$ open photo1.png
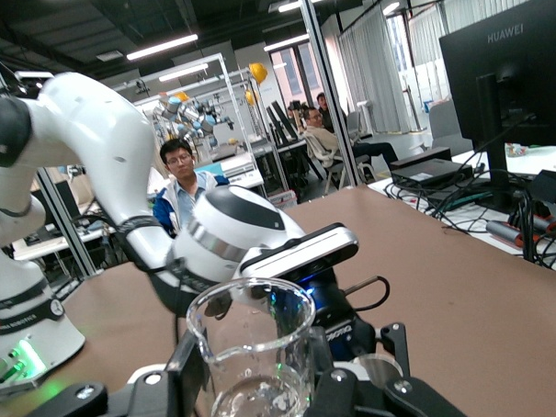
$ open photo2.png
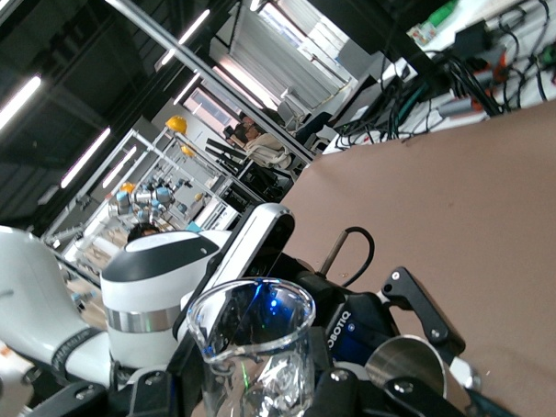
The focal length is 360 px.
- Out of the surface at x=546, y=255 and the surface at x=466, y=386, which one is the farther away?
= surface at x=546, y=255
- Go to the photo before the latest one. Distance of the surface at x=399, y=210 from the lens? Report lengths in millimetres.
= 1070
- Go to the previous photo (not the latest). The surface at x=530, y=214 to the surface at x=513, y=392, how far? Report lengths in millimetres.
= 397
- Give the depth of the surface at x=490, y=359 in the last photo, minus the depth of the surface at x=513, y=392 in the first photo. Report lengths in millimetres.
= -90
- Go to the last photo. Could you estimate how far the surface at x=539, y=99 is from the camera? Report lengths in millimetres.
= 509
